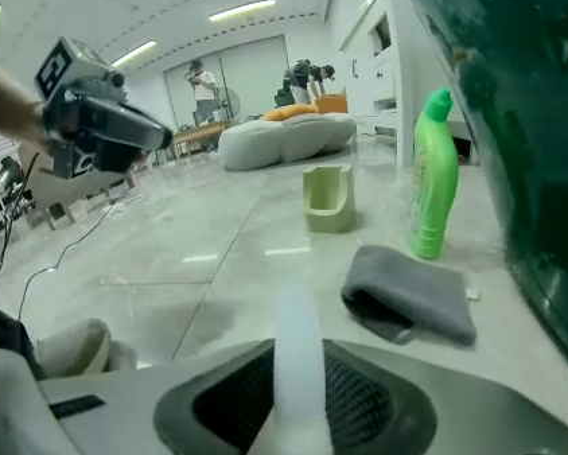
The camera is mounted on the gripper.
Q: the surface at (131, 152) further than 0.53 meters from cam
A: no
Q: the surface at (232, 86) further than 2 meters from cam
A: yes
Q: the surface at (116, 222) further than 2 meters from cam
A: no
Q: the surface at (451, 276) further than 0.4 meters from cam
A: no
Q: the surface at (351, 308) further than 0.3 meters from cam
A: no
Q: the surface at (233, 77) further than 2.4 meters from cam
A: yes
Q: From the camera, how far is the surface at (128, 251)? Round it. Use a full sentence.
A: The depth of the surface at (128, 251) is 0.50 meters.
